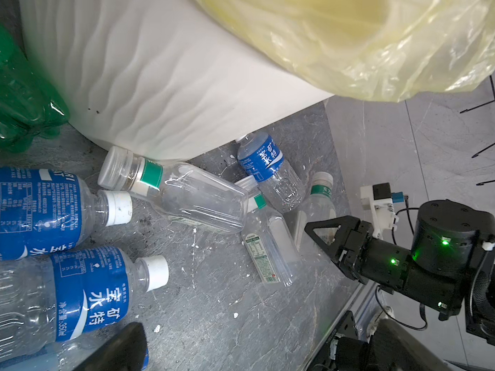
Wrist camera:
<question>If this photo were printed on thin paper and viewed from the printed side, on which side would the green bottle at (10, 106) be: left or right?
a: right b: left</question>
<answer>b</answer>
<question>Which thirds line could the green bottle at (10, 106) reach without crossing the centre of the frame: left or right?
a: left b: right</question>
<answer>a</answer>
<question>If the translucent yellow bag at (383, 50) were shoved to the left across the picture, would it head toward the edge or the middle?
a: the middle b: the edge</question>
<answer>a</answer>
